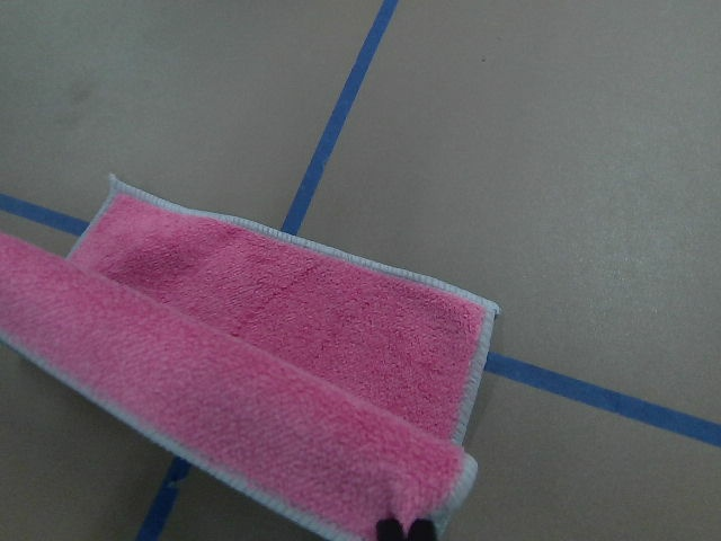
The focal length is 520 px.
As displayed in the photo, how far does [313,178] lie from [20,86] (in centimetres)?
23.1

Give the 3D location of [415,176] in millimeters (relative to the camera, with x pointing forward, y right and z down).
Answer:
(304, 32, -54)

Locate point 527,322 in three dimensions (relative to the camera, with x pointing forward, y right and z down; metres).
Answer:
(0.264, 0.085, 0.028)

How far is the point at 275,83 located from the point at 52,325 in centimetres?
20.9

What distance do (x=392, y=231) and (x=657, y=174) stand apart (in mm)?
151

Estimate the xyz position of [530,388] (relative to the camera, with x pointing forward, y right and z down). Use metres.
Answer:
(0.251, 0.082, 0.058)

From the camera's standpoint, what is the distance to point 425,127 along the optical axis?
12.46 inches

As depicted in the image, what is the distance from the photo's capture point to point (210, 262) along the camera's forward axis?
0.293m

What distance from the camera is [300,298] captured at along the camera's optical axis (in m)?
0.278

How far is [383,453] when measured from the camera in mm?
169

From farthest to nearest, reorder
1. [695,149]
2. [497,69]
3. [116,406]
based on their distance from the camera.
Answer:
[497,69]
[695,149]
[116,406]

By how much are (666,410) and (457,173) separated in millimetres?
161

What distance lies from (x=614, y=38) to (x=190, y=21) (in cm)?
28.8

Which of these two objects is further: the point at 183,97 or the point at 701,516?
the point at 183,97

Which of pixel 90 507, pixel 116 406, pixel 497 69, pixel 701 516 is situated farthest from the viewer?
pixel 497 69

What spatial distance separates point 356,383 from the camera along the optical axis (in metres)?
0.257

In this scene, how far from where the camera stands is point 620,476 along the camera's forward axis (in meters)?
0.232

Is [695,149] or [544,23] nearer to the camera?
[695,149]

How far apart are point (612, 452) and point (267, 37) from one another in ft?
1.069

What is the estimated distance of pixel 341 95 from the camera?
333mm

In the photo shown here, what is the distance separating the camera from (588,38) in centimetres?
33.2

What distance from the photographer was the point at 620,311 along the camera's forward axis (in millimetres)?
261
